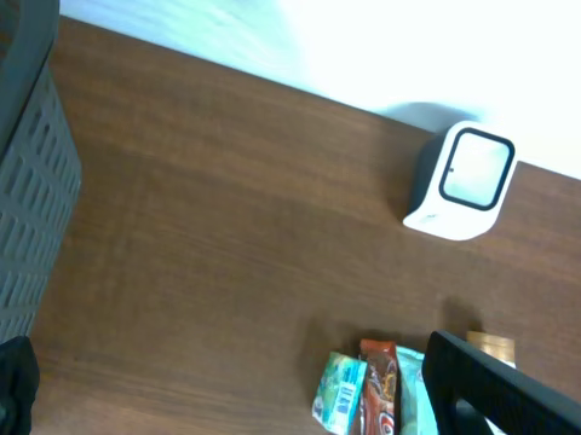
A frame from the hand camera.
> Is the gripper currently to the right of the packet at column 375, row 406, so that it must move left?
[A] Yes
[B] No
[B] No
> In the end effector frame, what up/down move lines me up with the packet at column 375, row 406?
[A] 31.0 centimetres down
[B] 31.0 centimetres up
[A] 31.0 centimetres down
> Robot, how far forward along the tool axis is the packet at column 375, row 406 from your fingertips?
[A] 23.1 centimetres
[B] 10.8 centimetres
[A] 23.1 centimetres
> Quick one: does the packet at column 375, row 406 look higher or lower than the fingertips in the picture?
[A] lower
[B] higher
[A] lower
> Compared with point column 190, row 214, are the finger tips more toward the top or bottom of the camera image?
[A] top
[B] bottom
[B] bottom
